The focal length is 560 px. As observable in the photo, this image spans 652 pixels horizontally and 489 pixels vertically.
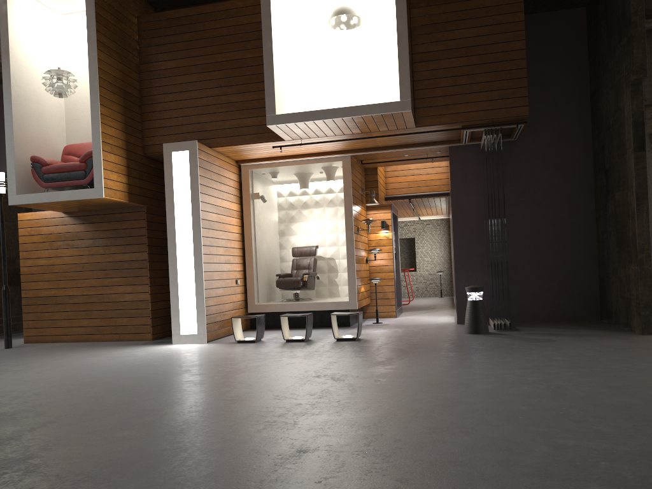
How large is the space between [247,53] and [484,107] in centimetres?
375

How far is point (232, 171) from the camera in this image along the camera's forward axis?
9936 millimetres

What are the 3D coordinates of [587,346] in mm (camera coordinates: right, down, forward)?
(3008, 844, 6490)

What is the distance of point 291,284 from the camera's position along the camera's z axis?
35.0ft

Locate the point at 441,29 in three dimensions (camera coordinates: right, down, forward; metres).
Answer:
(1.69, -3.55, 8.24)

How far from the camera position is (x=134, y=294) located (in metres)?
9.34

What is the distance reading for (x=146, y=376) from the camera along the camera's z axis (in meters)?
5.84

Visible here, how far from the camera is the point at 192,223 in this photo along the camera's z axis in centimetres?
858

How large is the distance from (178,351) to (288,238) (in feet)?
15.0

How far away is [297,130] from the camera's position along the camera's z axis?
8.20 metres

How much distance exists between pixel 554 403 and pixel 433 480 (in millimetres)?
1715

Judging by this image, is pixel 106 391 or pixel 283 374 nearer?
pixel 106 391

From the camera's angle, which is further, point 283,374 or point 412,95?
point 412,95

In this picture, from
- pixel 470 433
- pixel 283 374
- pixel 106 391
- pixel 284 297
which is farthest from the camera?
pixel 284 297

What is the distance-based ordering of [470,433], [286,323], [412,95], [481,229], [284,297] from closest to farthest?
[470,433], [412,95], [286,323], [481,229], [284,297]

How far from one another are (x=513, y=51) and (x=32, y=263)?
8.47 meters

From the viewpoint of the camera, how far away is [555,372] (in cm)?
502

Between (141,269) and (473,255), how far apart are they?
18.2 ft

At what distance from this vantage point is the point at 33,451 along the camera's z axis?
338cm

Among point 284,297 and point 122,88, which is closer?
point 122,88

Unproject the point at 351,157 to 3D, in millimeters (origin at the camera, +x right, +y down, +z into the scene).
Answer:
(458, -2043, 10010)

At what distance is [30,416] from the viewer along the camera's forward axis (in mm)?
4311

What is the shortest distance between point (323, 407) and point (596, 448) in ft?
6.13
